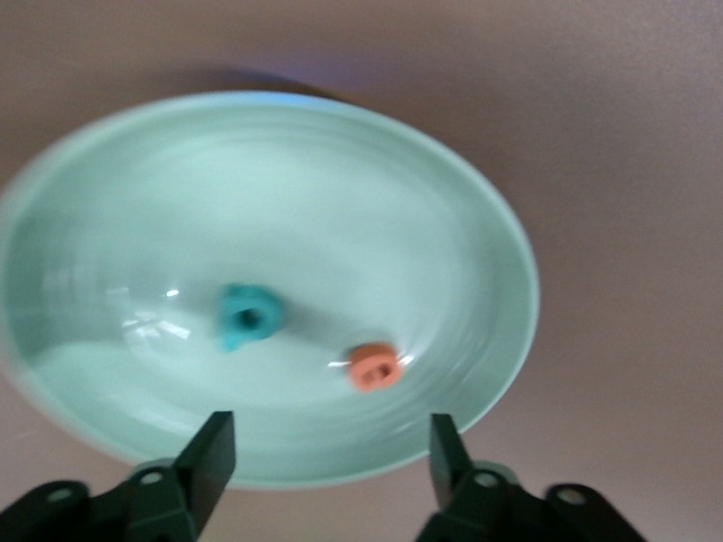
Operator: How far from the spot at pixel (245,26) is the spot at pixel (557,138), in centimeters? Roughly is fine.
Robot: The distance is about 11 centimeters.
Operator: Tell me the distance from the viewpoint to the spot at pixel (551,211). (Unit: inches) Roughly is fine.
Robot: Roughly 7 inches.
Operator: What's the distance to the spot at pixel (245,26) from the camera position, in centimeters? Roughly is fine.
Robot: It's about 12 centimeters away.
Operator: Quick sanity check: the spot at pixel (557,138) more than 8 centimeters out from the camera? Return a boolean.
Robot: True
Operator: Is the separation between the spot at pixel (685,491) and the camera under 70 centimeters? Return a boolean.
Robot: True
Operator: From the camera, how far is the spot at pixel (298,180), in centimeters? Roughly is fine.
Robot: Depth: 15 centimeters.
